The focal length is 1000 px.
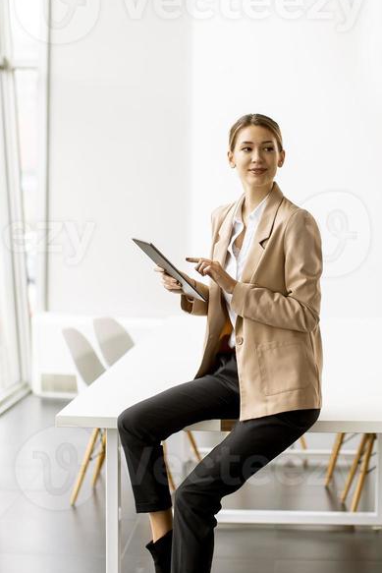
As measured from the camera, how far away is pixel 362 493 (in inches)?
193

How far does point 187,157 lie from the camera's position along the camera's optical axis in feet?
22.6

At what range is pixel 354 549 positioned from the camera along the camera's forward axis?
413 centimetres

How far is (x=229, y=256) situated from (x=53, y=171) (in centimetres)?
390

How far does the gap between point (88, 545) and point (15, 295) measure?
3.45 meters

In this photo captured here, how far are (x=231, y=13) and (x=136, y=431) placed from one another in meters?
4.17

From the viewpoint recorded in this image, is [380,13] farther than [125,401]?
Yes

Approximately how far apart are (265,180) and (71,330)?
5.52ft

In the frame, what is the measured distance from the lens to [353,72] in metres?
6.60

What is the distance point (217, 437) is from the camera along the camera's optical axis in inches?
228

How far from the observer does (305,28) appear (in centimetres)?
662

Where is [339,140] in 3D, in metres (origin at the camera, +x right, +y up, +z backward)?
(0.99, 0.98, -6.67)

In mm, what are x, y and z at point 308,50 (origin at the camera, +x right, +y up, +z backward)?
(786, 1575, -6637)

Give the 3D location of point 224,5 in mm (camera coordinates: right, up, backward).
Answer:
(223, 1890, -6697)

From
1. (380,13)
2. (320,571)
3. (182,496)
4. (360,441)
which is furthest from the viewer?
(380,13)

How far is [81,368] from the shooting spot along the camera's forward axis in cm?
452

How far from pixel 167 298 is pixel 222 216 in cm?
356

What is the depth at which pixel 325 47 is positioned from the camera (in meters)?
6.62

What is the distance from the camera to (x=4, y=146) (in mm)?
7227

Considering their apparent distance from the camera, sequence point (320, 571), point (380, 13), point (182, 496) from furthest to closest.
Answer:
point (380, 13), point (320, 571), point (182, 496)

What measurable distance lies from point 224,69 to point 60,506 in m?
3.32

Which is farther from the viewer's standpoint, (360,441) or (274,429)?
(360,441)
